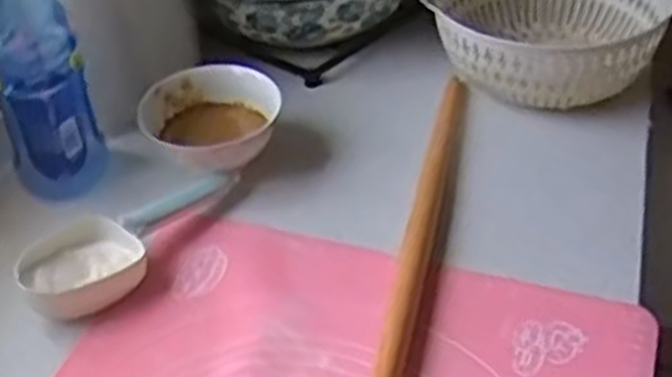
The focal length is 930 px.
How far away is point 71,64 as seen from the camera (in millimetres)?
771

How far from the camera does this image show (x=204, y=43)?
1.033 m

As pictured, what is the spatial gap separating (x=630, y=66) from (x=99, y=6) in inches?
19.45

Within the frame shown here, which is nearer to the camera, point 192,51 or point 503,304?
point 503,304

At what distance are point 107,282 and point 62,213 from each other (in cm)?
16.7

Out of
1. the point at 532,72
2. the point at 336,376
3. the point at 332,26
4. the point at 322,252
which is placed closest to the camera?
the point at 336,376

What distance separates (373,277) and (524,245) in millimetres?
132

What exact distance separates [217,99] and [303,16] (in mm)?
130

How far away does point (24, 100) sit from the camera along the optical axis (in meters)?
0.767

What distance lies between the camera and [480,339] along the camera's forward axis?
697 mm

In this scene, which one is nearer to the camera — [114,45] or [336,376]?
[336,376]

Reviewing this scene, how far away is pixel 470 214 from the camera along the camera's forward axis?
80.1 cm

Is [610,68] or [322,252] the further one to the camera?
[610,68]

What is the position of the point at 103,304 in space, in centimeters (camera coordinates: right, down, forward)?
(-17.9, 9.0, 70.7)

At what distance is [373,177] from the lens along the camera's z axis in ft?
2.770

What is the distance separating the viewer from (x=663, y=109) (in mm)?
984

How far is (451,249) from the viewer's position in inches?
30.48

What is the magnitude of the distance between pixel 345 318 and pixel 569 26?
17.66 inches

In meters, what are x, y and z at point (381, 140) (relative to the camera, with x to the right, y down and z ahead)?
(0.041, -0.044, 0.855)

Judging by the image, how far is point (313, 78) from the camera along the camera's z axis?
0.966 meters

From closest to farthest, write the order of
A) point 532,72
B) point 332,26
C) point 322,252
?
1. point 322,252
2. point 532,72
3. point 332,26

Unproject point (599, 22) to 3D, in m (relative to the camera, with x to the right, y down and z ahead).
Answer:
(0.285, -0.180, 1.031)

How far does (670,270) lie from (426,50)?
1.246 ft
